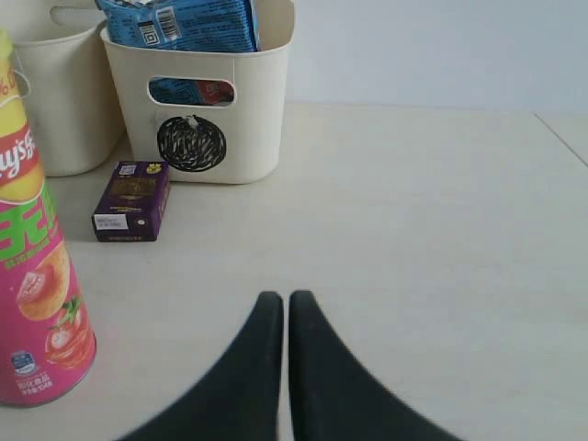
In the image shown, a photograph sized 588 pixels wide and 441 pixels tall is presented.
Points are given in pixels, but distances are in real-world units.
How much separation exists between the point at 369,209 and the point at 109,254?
24.2cm

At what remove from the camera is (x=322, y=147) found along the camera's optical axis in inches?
21.59

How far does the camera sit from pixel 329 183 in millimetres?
485

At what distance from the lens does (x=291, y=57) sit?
624 millimetres

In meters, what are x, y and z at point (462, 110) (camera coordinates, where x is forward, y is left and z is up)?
(0.651, -0.243, 0.129)

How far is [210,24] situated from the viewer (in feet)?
1.376

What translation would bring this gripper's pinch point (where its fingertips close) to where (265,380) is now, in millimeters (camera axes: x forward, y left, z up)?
(-45, 4, 2)

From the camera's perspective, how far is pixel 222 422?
62mm

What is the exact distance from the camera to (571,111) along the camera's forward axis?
0.657 metres

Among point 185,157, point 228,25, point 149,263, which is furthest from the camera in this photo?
point 185,157

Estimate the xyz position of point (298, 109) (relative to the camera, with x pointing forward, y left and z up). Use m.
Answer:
(0.634, -0.008, 0.128)

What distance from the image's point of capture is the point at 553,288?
1.214ft

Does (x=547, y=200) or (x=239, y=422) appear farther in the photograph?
(x=547, y=200)

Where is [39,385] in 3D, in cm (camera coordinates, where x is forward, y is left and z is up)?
(26.3, 14.6, -10.6)

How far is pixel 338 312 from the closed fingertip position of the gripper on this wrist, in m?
0.228

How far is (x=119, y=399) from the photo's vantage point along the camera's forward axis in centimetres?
27.9

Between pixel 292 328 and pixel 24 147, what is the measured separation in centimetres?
16.5

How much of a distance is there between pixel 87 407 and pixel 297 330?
0.239 meters

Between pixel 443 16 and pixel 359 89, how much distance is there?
0.139 m

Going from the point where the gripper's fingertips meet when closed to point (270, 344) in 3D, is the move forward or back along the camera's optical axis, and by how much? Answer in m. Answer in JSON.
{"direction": "back", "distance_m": 0.032}

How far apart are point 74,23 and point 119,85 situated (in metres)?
0.257

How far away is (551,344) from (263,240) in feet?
0.770

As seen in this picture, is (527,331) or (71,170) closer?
(527,331)

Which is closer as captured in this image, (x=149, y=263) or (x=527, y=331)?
(x=527, y=331)

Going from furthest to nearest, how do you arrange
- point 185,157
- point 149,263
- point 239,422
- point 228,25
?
1. point 185,157
2. point 228,25
3. point 149,263
4. point 239,422

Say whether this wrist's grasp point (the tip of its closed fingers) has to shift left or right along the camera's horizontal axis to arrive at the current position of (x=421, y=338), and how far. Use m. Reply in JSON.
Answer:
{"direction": "right", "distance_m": 0.092}

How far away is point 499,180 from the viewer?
1.643 ft
